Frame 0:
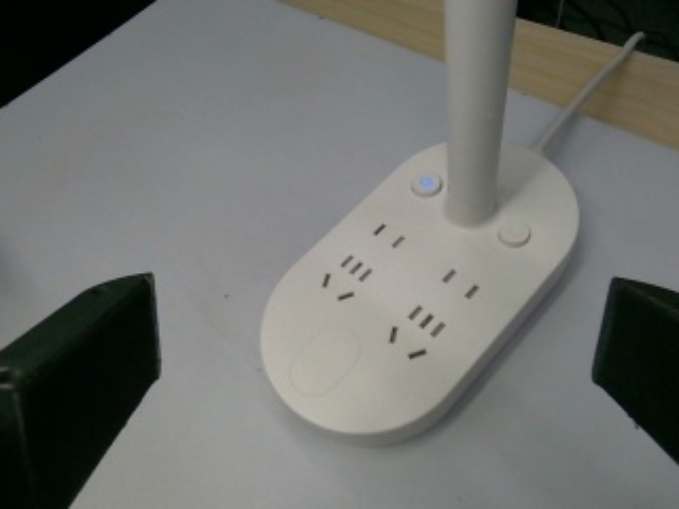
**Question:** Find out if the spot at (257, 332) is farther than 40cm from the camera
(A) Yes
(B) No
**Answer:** (B)

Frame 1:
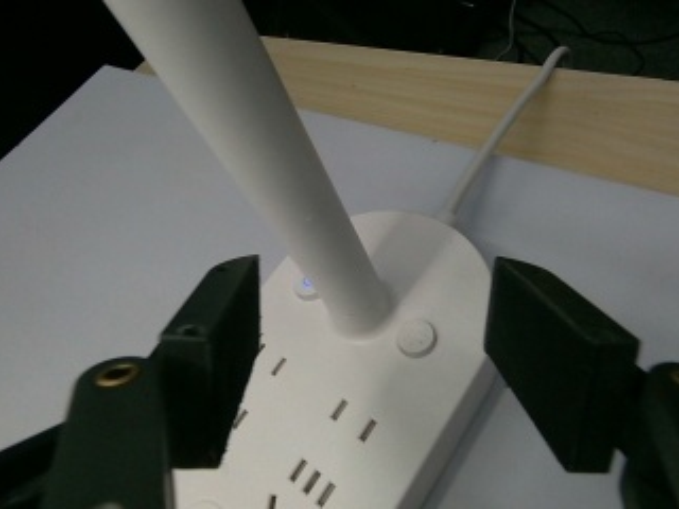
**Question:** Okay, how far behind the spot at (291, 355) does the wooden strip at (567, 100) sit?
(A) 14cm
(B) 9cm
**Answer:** (B)

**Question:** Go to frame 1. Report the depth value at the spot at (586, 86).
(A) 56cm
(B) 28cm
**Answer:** (B)

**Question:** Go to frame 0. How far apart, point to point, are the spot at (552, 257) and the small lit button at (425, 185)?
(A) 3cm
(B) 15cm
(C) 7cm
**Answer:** (C)

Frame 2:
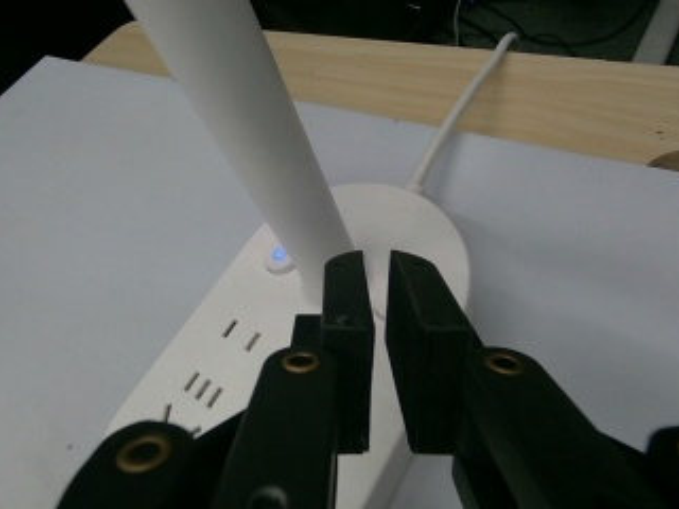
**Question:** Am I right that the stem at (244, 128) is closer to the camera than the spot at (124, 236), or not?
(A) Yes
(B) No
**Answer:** (A)

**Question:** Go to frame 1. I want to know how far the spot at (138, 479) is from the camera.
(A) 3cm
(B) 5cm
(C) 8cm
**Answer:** (B)

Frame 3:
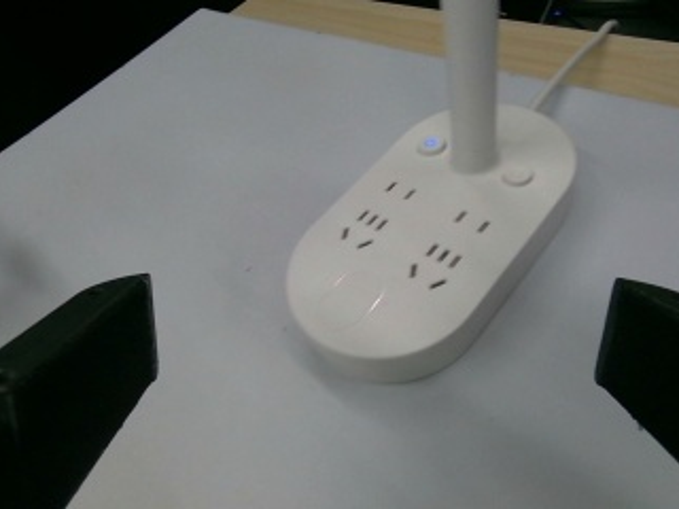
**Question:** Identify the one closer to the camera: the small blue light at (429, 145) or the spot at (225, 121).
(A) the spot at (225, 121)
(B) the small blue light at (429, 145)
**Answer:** (B)

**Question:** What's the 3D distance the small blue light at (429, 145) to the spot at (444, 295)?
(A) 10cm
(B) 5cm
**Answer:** (A)

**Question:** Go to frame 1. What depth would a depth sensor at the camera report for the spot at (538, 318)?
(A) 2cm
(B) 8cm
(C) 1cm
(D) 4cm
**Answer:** (B)

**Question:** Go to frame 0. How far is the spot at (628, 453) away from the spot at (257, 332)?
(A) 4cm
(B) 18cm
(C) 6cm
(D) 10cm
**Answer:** (B)

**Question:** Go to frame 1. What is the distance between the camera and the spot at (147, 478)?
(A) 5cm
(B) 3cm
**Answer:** (A)

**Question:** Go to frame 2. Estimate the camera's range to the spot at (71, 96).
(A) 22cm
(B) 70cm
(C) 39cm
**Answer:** (C)

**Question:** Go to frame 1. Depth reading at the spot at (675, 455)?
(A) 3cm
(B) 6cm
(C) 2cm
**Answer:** (B)

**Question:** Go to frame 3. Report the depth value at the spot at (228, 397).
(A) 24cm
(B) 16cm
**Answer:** (A)

